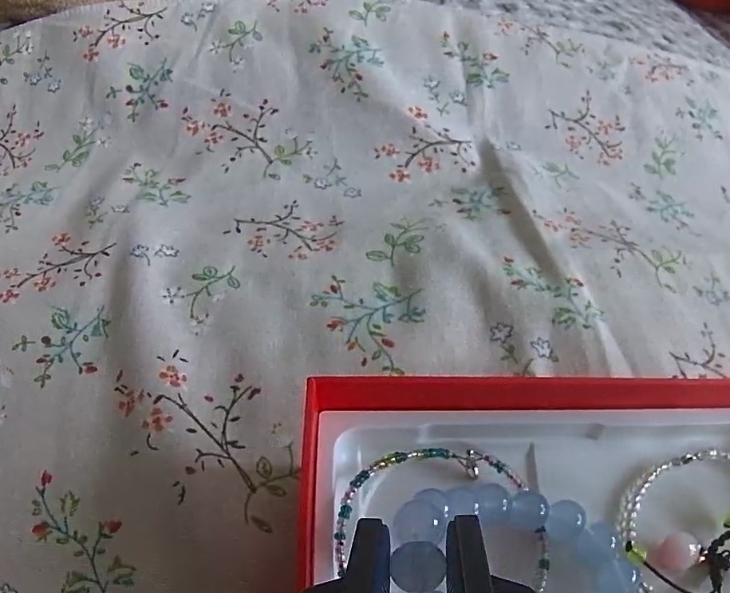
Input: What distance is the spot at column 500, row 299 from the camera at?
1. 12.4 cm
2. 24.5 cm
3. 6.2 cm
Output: 2
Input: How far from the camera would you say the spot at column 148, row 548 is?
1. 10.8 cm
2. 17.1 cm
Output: 2
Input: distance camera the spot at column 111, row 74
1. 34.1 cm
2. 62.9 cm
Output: 1
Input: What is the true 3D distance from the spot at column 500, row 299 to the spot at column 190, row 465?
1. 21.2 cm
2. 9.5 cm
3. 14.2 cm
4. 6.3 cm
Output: 3
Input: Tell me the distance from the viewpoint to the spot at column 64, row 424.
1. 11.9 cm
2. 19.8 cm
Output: 2
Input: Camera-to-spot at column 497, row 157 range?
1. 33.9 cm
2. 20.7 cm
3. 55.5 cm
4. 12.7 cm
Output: 1
